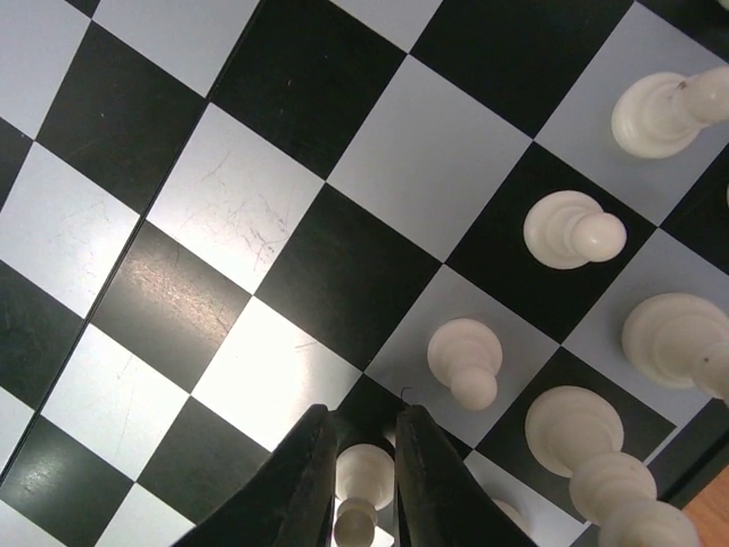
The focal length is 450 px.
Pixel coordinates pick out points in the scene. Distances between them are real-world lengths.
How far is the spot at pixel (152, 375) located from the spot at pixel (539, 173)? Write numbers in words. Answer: four inches
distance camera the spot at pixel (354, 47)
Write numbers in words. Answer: four inches
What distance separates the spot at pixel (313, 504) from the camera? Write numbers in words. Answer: three inches
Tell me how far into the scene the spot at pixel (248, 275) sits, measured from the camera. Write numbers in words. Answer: four inches
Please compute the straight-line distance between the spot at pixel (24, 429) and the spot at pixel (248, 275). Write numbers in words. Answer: three inches
